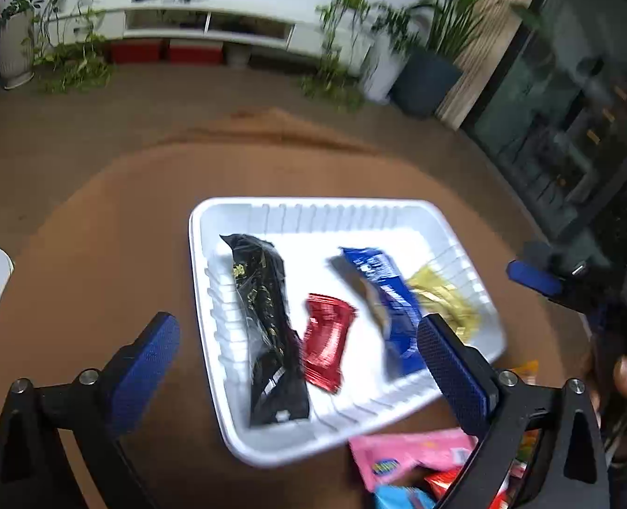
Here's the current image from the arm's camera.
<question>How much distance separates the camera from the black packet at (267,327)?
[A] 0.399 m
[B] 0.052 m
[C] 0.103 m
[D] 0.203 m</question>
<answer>D</answer>
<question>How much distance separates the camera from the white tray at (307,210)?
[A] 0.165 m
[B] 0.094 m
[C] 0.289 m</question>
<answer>C</answer>
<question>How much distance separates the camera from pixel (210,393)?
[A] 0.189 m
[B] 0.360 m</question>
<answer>A</answer>
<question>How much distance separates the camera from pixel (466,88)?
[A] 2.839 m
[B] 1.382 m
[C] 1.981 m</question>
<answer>C</answer>
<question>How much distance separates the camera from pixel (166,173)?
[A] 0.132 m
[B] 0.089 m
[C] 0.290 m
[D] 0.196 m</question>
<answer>C</answer>
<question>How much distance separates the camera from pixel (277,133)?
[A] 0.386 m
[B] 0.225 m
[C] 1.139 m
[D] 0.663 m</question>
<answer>A</answer>
